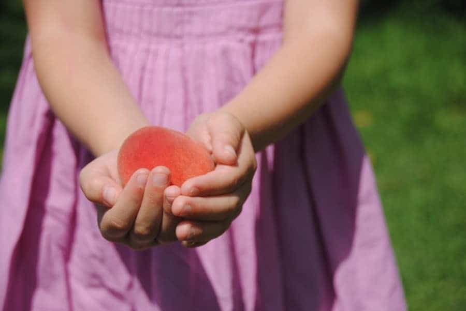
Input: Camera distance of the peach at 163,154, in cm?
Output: 74.6 cm.
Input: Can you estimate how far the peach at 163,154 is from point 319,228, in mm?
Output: 208 mm.
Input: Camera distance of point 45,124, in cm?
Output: 91.8 cm.
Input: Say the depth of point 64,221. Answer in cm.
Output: 90.4 cm.
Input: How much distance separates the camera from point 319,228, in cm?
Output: 91.4 cm.
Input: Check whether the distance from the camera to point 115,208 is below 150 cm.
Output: Yes.
